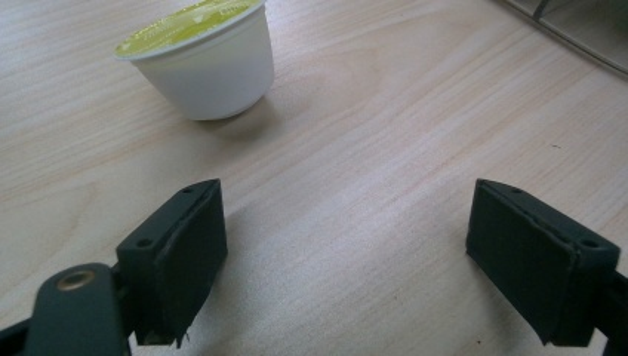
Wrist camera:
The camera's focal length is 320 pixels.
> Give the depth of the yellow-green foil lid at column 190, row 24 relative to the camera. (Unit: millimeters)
~99 millimeters
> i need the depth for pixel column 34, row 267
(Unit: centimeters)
~10.5 centimeters
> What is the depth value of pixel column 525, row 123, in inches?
~5.2 inches
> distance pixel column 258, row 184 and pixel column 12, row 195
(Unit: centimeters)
~9.0 centimeters
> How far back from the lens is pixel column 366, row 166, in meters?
~0.122 meters
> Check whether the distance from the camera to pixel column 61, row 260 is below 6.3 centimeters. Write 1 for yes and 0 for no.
0
